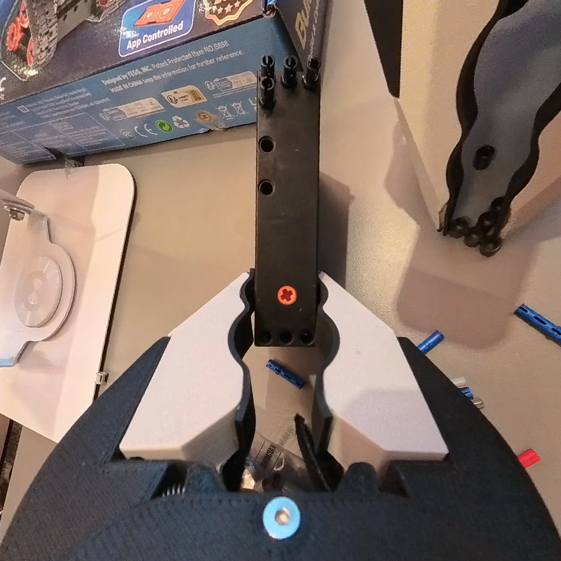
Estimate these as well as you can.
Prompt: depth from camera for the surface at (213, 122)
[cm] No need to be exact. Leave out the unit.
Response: 21

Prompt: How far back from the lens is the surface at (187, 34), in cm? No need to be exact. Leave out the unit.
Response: 16

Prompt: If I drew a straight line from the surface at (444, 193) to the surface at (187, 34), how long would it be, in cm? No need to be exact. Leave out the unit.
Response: 15

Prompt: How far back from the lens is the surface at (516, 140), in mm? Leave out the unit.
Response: 146

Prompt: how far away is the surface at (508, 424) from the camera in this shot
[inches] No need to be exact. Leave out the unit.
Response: 5

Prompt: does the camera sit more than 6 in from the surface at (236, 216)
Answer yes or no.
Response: Yes

